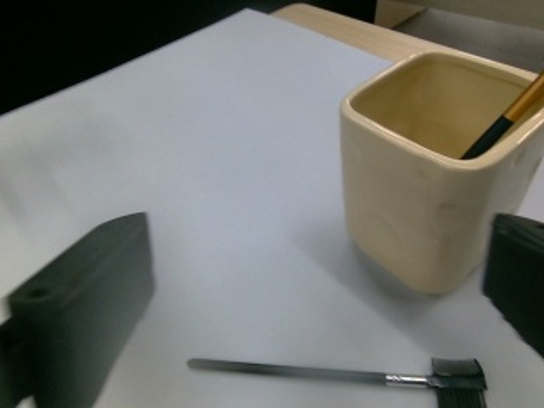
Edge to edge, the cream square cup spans 105 millimeters.
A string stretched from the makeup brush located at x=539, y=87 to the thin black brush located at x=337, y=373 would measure 174 millimeters.
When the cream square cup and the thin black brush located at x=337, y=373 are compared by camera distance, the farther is the thin black brush.
